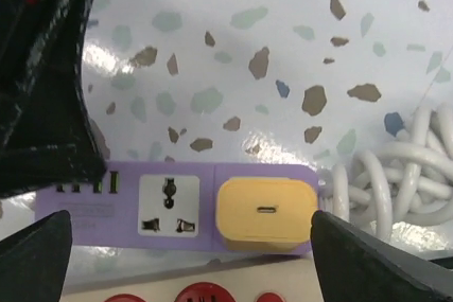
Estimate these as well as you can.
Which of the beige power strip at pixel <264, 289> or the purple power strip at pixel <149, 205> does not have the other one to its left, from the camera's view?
The purple power strip.
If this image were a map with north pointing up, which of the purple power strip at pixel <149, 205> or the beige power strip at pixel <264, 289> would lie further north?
The purple power strip.
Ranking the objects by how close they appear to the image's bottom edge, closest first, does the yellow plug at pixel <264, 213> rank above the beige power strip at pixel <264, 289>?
No.
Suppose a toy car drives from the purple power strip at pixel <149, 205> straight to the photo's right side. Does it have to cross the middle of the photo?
Yes.
